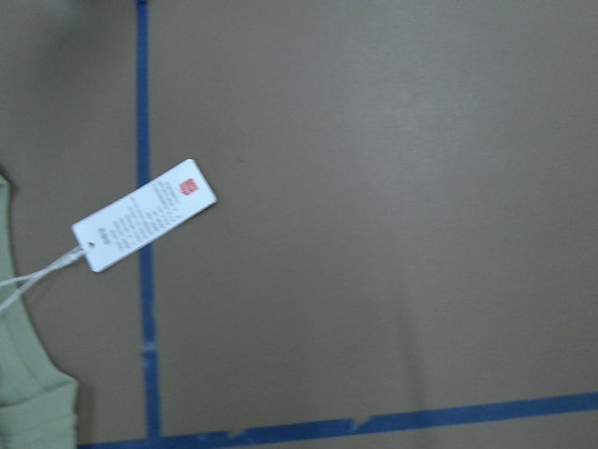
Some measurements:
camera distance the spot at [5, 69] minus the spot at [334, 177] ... 50 mm
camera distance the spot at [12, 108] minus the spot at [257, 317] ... 61 mm
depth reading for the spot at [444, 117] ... 317 mm
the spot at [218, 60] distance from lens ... 347 mm
